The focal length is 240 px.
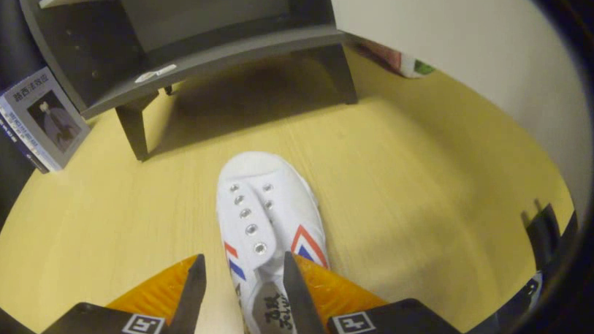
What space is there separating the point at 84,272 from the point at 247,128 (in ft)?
1.07

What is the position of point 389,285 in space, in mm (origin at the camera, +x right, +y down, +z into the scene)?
(85, 113, 171)

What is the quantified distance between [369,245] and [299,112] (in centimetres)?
23.1

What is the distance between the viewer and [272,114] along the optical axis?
350 mm

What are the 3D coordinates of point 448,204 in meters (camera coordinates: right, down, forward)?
(0.165, 0.044, 0.215)

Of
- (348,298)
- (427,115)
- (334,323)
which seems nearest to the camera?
(334,323)

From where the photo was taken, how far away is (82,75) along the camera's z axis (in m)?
0.19

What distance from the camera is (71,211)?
24.8 cm

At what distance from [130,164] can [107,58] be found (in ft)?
0.69

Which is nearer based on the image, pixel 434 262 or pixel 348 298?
pixel 348 298

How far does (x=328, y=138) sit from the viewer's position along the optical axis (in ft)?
0.97

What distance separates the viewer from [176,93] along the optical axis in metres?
0.45

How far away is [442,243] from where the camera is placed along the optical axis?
0.620 ft

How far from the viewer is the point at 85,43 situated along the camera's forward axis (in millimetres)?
187

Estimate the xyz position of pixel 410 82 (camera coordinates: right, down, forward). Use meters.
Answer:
(0.214, -0.169, 0.375)

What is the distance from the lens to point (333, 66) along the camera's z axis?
0.987 feet

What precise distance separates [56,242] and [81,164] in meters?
0.21

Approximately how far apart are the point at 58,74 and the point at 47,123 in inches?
12.13

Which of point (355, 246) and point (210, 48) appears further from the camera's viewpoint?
point (210, 48)

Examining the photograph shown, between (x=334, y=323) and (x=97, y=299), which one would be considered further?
(x=97, y=299)

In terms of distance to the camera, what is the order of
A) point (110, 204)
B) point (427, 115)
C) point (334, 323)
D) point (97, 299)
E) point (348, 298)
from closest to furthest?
point (334, 323), point (348, 298), point (97, 299), point (110, 204), point (427, 115)

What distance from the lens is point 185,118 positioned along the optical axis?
37.3 cm

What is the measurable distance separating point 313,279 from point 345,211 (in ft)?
0.39
